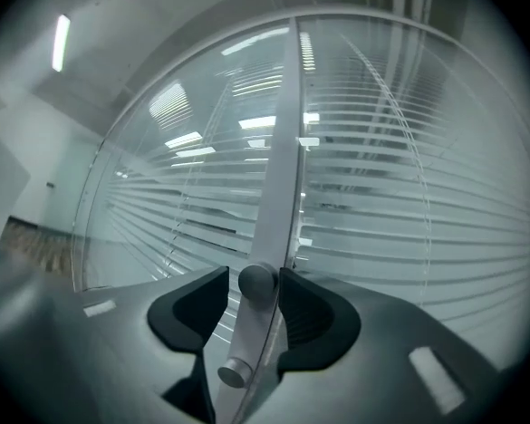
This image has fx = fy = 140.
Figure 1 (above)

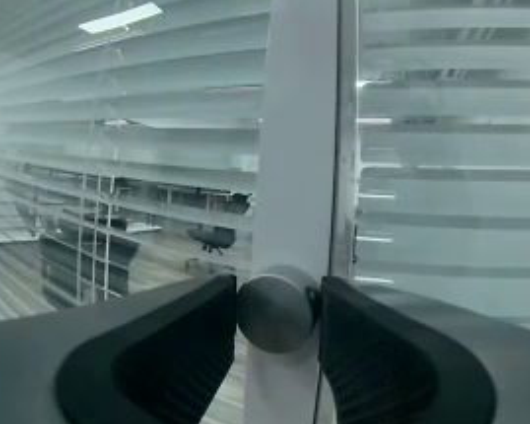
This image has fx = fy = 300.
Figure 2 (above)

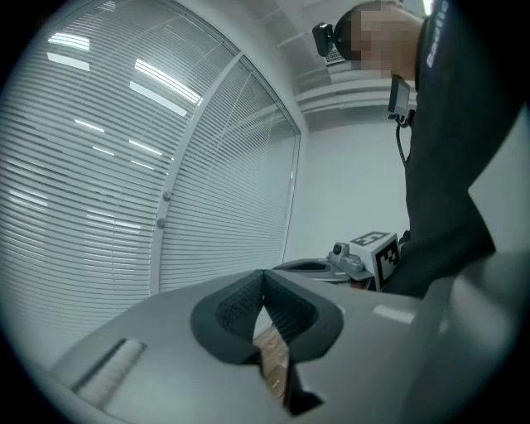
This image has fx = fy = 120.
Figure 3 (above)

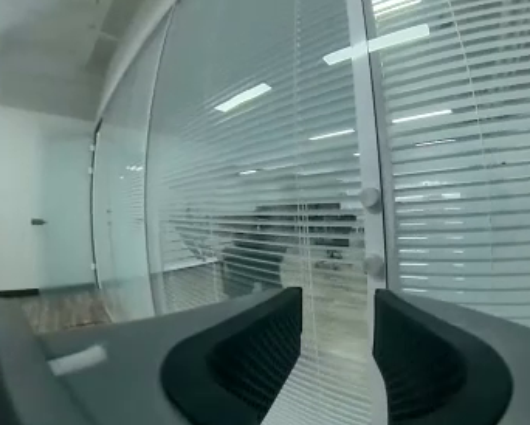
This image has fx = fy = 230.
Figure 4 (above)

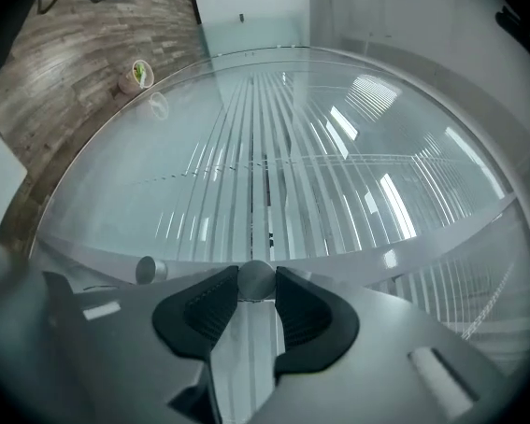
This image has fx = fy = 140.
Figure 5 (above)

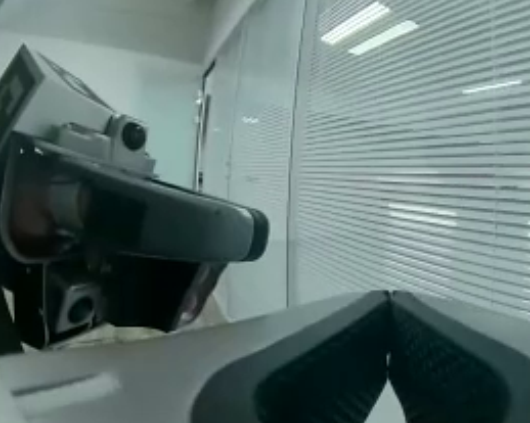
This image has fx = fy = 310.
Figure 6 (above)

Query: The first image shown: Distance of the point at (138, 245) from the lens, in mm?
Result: 243mm
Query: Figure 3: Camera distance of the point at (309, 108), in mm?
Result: 1003mm
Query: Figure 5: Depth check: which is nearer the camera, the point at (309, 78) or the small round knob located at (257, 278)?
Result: the small round knob located at (257, 278)
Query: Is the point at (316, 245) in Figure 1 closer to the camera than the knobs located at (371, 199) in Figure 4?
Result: yep
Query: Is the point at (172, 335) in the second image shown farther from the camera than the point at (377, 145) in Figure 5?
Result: nope
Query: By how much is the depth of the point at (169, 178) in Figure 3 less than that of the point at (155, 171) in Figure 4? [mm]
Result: 601mm
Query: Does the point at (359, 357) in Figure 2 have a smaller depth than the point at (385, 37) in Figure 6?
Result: yep
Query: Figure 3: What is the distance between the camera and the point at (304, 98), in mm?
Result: 913mm
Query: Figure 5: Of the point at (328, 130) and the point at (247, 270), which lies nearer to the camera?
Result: the point at (247, 270)
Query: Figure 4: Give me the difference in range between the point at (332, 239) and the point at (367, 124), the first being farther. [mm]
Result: 72mm
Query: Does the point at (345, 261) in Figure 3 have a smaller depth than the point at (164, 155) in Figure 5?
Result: yep
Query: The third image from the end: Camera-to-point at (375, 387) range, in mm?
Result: 336mm
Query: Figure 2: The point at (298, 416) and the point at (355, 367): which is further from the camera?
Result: the point at (298, 416)
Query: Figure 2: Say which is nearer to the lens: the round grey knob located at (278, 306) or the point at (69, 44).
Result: the round grey knob located at (278, 306)
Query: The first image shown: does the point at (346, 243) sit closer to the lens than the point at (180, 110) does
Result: yep
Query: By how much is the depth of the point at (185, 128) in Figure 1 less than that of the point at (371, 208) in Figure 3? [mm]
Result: 497mm
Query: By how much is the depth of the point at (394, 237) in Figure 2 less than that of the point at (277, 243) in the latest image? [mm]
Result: 1247mm
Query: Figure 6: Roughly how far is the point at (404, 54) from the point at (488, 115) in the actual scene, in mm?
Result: 307mm
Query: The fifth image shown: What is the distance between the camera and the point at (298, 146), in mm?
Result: 244mm
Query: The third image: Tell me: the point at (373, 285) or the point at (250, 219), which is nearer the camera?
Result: the point at (373, 285)
